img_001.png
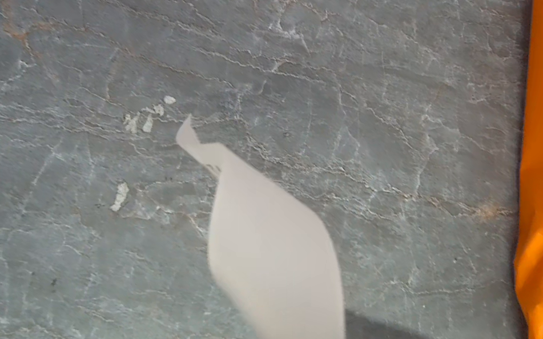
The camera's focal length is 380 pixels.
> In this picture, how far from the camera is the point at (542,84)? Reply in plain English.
From the lens, the point at (542,84) is about 11.1 inches away.
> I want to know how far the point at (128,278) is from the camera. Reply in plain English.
As far as I can tell, the point at (128,278) is 10.4 inches from the camera.
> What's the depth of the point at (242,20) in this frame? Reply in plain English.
In camera coordinates, the point at (242,20) has a depth of 11.3 inches.
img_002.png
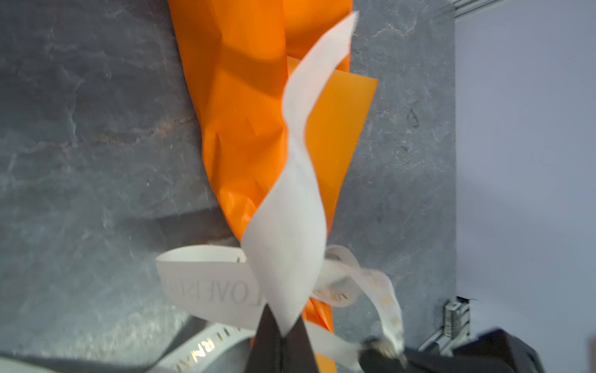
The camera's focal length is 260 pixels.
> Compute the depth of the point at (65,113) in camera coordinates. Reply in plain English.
From the viewpoint of this photo, the point at (65,113) is 6.4 inches away.
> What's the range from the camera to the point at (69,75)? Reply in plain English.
The point at (69,75) has a depth from the camera of 6.4 inches.
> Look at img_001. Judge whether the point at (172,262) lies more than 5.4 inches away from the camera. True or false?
true
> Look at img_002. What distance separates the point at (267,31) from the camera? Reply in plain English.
The camera's distance to the point at (267,31) comes out to 6.9 inches.
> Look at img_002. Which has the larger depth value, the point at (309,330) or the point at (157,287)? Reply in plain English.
Of the point at (309,330) and the point at (157,287), the one farther from the camera is the point at (157,287).
